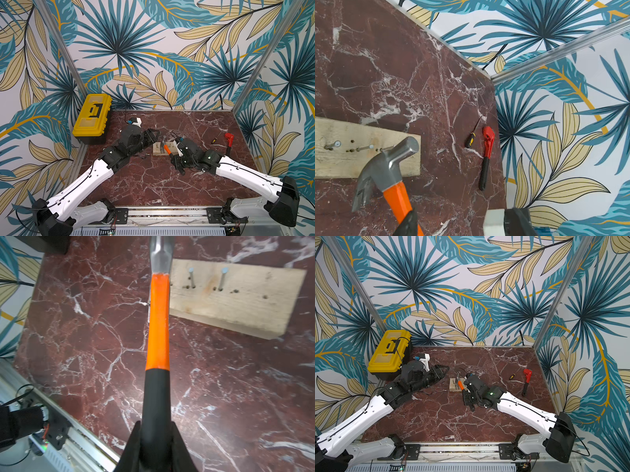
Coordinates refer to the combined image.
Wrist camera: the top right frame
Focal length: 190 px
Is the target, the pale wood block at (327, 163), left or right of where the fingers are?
left

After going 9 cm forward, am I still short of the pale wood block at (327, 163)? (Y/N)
Y

